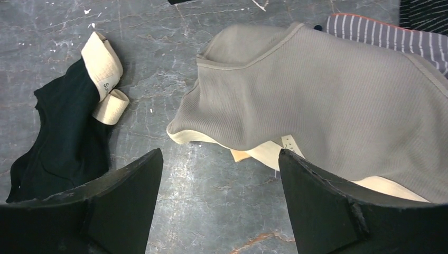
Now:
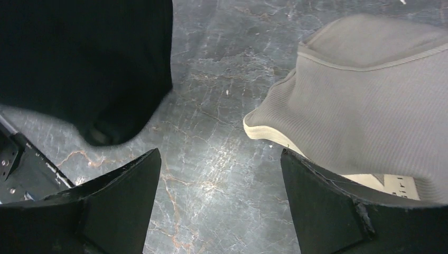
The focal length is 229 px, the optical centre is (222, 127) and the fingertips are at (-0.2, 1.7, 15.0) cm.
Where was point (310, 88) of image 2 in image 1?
[212, 90]
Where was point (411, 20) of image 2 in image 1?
[272, 22]
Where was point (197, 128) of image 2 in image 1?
[133, 150]
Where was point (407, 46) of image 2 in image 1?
[265, 44]
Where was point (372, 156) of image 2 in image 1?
[262, 129]
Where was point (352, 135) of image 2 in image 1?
[247, 118]
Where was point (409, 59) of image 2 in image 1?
[267, 53]
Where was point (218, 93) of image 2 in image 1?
[143, 113]
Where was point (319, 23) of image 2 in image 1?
[210, 35]
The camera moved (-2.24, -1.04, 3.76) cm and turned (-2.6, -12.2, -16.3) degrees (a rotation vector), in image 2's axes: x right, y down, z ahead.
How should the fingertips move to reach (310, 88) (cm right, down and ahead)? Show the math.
Same point in image 1: (212, 90)
Lens distortion: small
Corrected for the turn = (212, 90) rotated by (2.6, 12.2, 16.3) degrees = (273, 84)
Parallax in x = 273 - 310 = -37 px
Pixels from centre = 273 - 222 = 51 px
Depth = (focal length * move right - pixels from centre * move ahead) / parallax = (229 * (-2.24) - 51 * 3.76) / (-37) = (-512.96 - 191.76) / (-37) = -704.72 / (-37) = 19.0 cm
Right of the camera = (x - centre x) * depth / focal length = (310 - 222) * 19.0 / 229 = 7.3 cm
Down from the camera = (y - centre y) * depth / focal length = (88 - 127) * 19.0 / 229 = -3.2 cm
From the fingertips = (right, down, depth) - fingertips = (7.3, -3.2, 19.0) - (-0.2, 1.7, 15.0) = (7.5, -4.9, 4.0) cm
If I closed now, would that point be between the fingertips? no
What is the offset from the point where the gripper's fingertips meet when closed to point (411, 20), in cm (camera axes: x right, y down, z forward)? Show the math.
Same point in image 1: (272, 22)
Lens distortion: small
Corrected for the turn = (272, 22) rotated by (2.6, 12.2, 16.3) degrees = (361, 27)
Parallax in x = 361 - 411 = -50 px
Pixels from centre = 361 - 222 = 139 px
Depth = (focal length * move right - pixels from centre * move ahead) / parallax = (229 * (-2.24) - 139 * 3.76) / (-50) = (-512.96 - 522.64) / (-50) = -1035.6 / (-50) = 20.7 cm
Right of the camera ~ 17.2 cm
Down from the camera ~ -9.8 cm
From the fingertips = (right, down, depth) - fingertips = (17.2, -9.8, 20.7) - (-0.2, 1.7, 15.0) = (17.4, -11.5, 5.7) cm
If I closed now, would that point be between the fingertips? no
